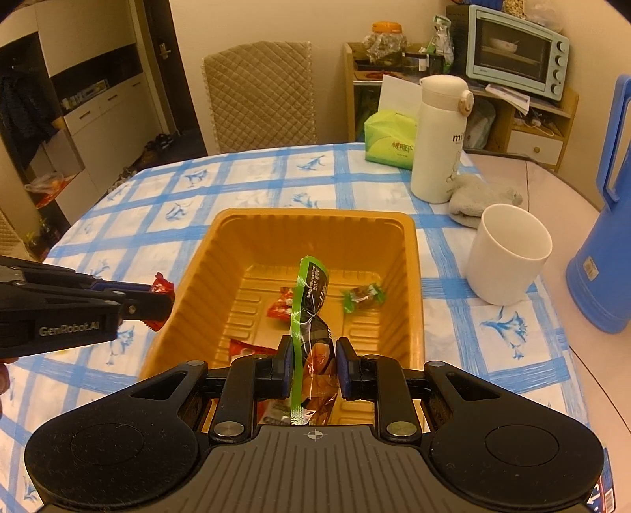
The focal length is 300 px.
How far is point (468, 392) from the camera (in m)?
0.073
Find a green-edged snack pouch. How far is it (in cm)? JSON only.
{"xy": [360, 296], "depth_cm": 29.2}
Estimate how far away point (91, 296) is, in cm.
10.8
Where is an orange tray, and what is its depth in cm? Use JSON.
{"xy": [251, 251], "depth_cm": 34.3}
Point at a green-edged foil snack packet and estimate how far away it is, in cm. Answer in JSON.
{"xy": [314, 387], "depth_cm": 12.5}
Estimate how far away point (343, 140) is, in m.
1.328
